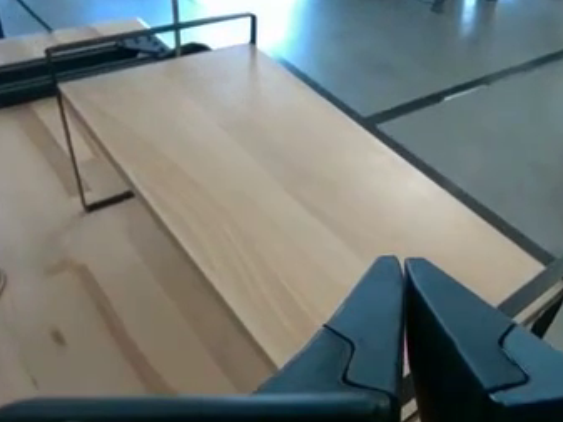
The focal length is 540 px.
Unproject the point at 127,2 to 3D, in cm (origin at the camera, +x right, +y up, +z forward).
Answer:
(-82.3, 114.2, 307.0)

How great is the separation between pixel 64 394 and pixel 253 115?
26.5cm

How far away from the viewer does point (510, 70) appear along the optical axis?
2756 mm

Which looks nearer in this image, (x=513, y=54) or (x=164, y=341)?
(x=164, y=341)

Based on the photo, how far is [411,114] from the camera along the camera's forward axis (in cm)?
237.2

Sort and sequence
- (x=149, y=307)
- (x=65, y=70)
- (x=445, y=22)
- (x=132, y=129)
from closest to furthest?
(x=132, y=129), (x=149, y=307), (x=65, y=70), (x=445, y=22)

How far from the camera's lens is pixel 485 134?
2287 mm

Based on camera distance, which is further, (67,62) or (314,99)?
(67,62)

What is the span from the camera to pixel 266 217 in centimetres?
38.7

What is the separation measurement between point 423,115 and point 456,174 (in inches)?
16.76

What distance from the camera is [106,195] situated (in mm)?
611

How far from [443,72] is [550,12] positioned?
1384 millimetres

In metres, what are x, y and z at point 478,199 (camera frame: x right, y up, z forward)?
(0.740, 0.044, 1.956)

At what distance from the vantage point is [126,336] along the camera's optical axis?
1.582ft

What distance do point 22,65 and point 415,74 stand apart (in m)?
2.190

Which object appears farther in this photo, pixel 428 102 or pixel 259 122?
pixel 428 102

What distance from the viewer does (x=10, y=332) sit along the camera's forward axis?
0.483 m

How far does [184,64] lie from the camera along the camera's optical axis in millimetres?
541

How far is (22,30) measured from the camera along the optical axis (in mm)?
2728

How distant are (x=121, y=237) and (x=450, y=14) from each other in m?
3.186

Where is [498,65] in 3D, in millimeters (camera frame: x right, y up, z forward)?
(1176, 788, 2783)

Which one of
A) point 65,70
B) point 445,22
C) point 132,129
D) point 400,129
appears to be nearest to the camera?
point 132,129

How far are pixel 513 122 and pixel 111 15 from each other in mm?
2108
